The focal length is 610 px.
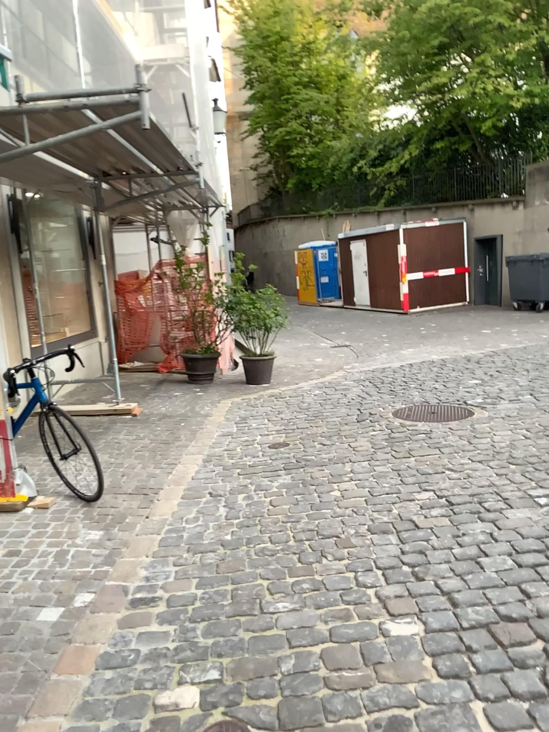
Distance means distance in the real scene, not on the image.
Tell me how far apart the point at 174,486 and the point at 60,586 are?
1.30m

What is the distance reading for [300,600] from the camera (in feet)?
8.63

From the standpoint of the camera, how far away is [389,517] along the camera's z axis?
3383 mm

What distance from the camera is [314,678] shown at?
2.14 m

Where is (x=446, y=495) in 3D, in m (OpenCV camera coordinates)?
(1.02, 0.78, 3.63)

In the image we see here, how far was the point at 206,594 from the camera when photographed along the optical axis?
8.96 feet

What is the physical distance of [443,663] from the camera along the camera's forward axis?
7.10 ft

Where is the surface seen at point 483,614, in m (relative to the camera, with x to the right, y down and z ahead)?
(0.83, 1.00, 2.42)

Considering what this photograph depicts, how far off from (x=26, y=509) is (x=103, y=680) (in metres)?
1.78

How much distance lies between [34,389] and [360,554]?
7.40 ft

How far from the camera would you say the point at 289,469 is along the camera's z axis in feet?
14.1

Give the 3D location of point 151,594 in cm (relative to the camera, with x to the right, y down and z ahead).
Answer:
(-56, 105, 276)

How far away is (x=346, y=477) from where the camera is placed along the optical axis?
160 inches

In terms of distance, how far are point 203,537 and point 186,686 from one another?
1.16 m

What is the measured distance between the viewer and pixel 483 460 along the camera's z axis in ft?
13.7

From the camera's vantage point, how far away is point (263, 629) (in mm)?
2451
